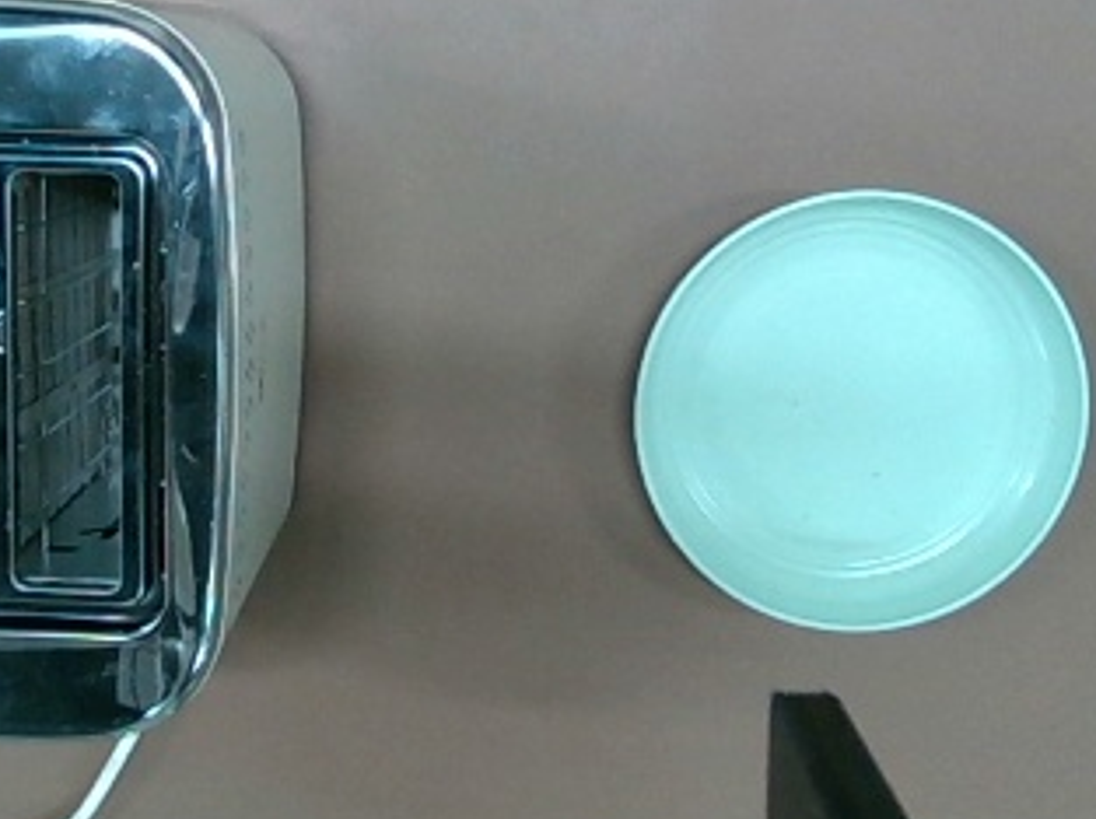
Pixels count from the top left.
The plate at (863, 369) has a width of 0.199 m.
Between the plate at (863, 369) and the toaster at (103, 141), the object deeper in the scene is the plate.
